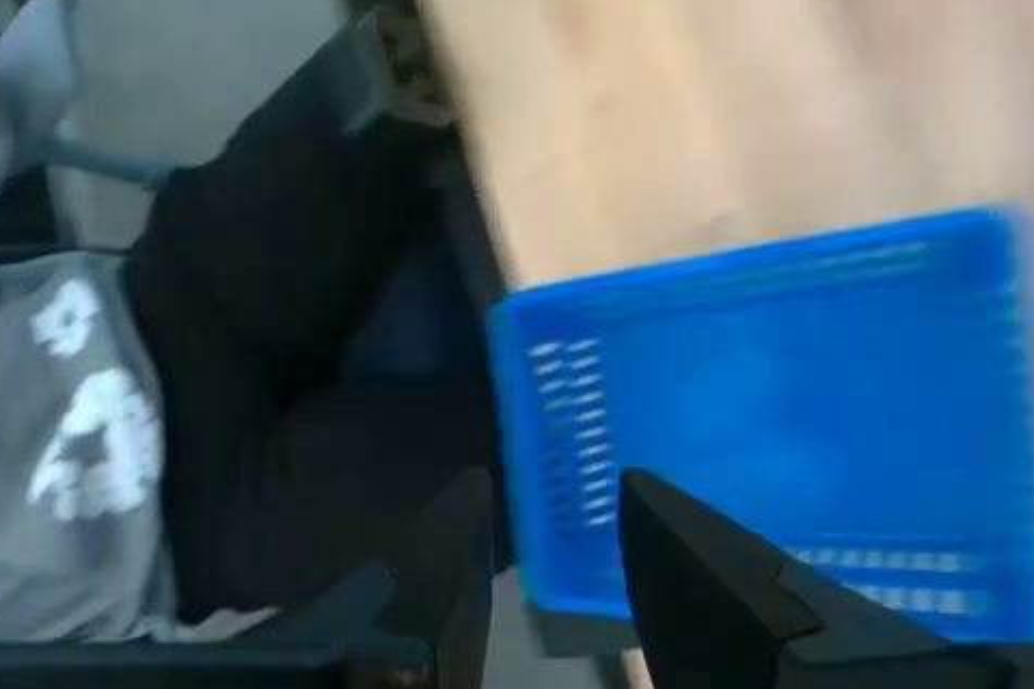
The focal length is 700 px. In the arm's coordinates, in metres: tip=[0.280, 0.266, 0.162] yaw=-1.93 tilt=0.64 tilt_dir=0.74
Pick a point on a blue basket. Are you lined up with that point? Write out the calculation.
Blue basket: pixel (797, 372)
Spot straight below the gripper: (792, 393)
Error right in the picture ≈ 0.002 m
Error up in the picture ≈ 0.007 m
Picture right, in the arm's axes = (cos(yaw), sin(yaw)) = (cos(-1.93), sin(-1.93)) = (-0.352, -0.936)
Picture up, in the arm's axes = (-sin(yaw), cos(yaw)) = (0.936, -0.352)
Move = error right * picture right + error up * picture up = 0.002 * (-0.352, -0.936) + 0.007 * (0.936, -0.352) = (0.006, -0.004) m
New position = tip + move = (0.280, 0.266) + (0.006, -0.004) = (0.286, 0.262) m
Length of the move = sqrt(0.006^2 + (-0.004)^2) = 0.007 m
Lined up (within 0.02 m)? 0.007 < 0.02, so yes
